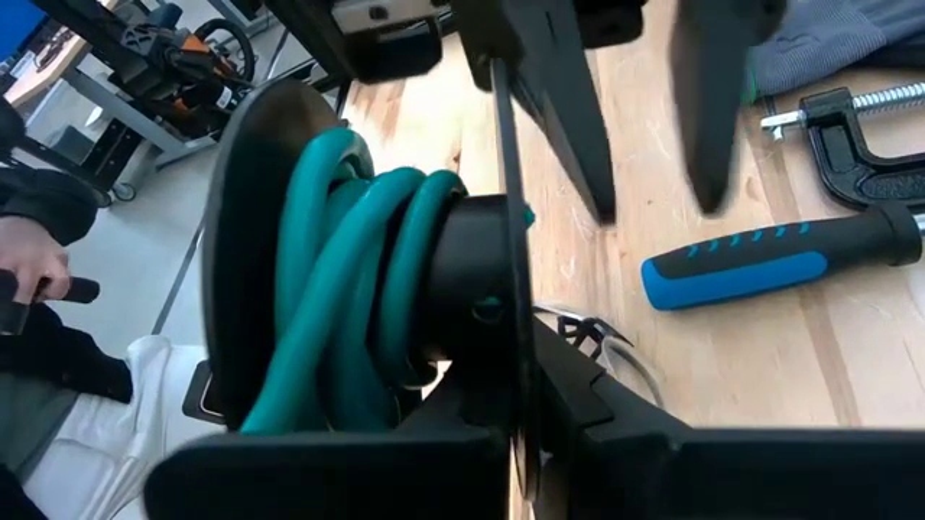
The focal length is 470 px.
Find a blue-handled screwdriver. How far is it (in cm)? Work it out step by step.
Location: (753, 262)
Opposite edges: (778, 226), (791, 285)
Size in pixels = sqrt((791 - 778)^2 + (285 - 226)^2) = 60 px
Physical size: about 3.0 cm
Depth = focal length * physical size / size in pixels = 470 * 3.0 / 60 = 23.5 cm
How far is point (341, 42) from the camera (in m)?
0.160
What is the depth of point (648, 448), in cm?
4.2
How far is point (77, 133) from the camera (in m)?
2.837
